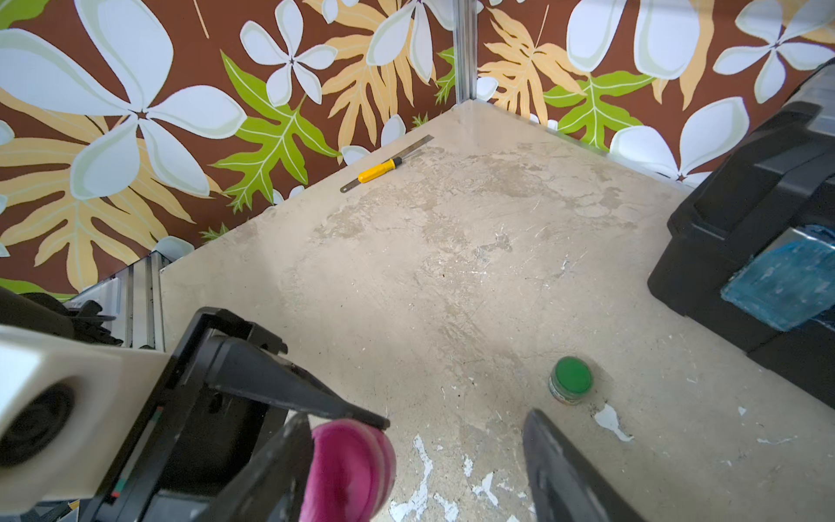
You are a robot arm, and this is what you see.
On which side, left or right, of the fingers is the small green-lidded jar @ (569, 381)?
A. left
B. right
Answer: B
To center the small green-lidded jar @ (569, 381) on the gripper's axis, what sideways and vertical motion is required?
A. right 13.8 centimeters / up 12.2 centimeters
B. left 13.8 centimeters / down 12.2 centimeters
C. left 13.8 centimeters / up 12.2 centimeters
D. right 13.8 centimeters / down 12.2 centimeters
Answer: D
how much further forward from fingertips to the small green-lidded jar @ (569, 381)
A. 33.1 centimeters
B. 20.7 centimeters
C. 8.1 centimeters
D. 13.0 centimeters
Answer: D
